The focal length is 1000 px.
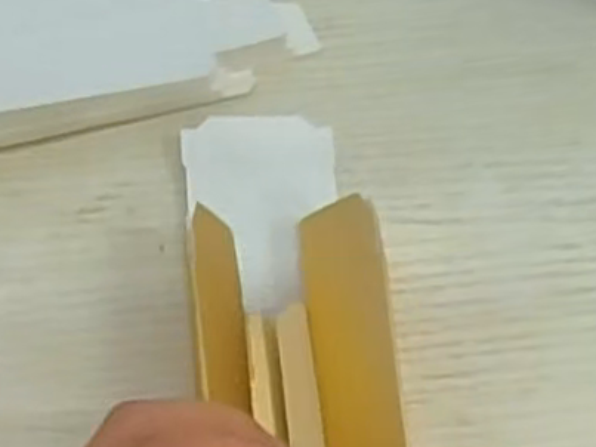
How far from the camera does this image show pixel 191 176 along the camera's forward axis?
334 millimetres

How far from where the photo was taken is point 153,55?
34.7cm

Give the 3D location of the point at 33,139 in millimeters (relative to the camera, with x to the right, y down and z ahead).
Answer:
(-91, -29, 331)

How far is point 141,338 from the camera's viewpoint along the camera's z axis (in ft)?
1.001

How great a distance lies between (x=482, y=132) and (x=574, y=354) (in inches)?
3.29

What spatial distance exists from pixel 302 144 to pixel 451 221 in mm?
55

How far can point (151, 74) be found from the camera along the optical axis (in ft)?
1.125

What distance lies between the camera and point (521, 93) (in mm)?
369

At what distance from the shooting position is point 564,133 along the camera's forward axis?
0.361 m

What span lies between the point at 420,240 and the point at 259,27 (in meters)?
0.097

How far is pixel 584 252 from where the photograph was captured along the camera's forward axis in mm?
336

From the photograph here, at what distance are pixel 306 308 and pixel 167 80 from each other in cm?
9.6

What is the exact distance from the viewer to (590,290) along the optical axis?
329 millimetres

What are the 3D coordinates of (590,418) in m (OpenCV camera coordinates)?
(0.082, 0.056, 0.308)

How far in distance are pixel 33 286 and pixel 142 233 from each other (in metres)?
0.040

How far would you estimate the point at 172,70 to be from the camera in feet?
1.133

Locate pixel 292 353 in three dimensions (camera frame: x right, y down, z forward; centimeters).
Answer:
(-0.3, 3.8, 29.9)
